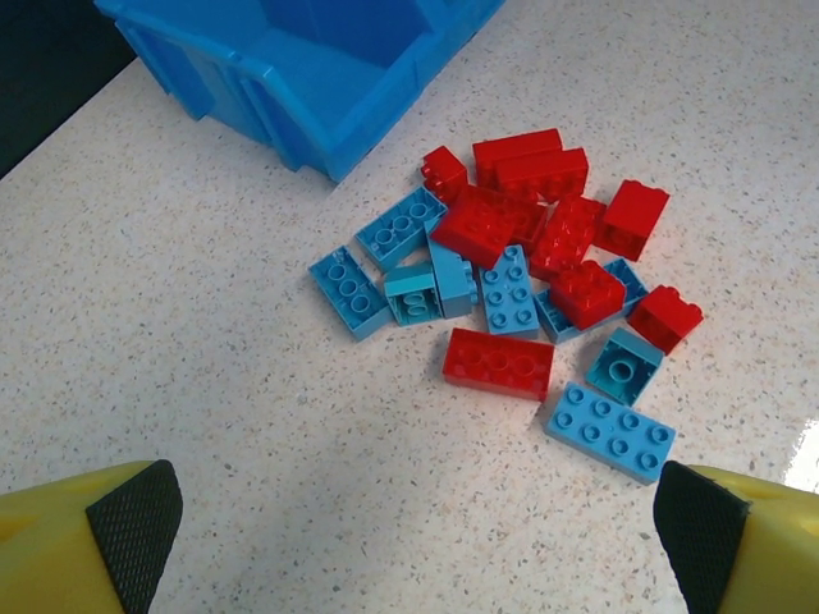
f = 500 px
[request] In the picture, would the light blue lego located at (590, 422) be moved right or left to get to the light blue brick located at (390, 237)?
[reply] Left.
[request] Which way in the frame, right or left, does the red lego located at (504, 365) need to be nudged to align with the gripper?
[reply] Left.
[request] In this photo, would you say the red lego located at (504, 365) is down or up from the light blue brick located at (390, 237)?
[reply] Down.
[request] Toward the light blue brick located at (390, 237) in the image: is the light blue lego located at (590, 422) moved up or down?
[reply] Up.
